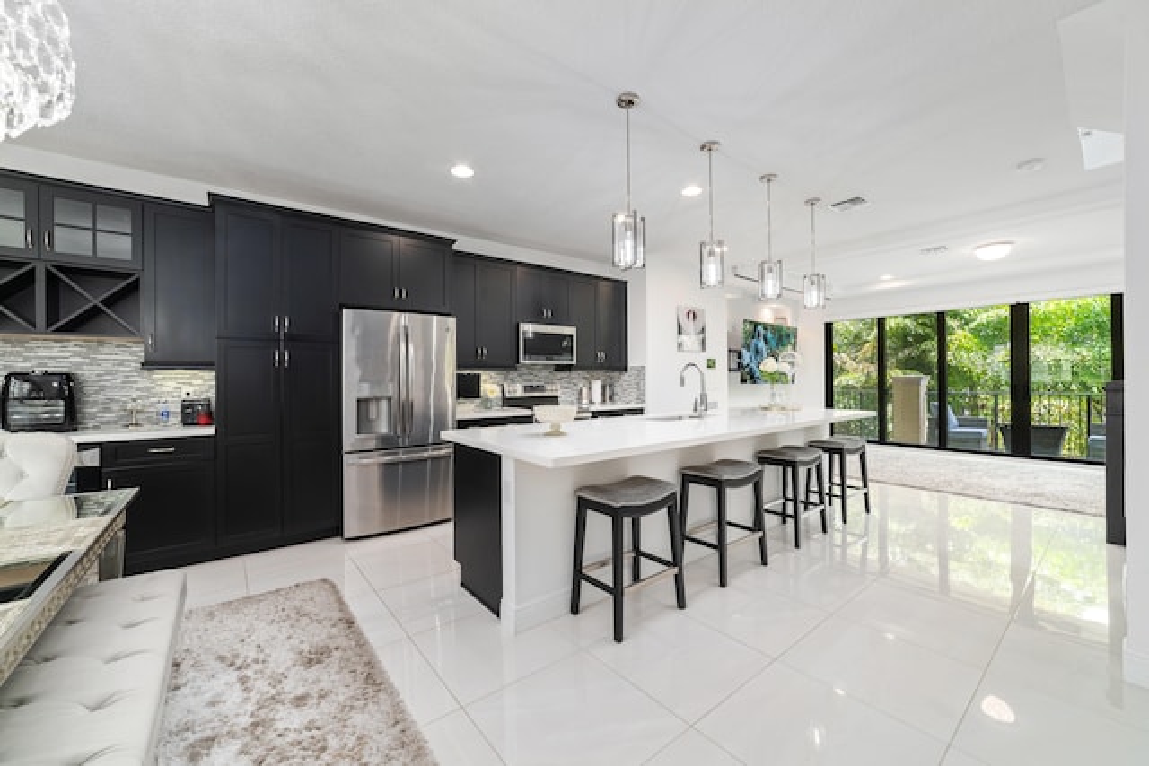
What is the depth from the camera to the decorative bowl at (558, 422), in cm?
258.8
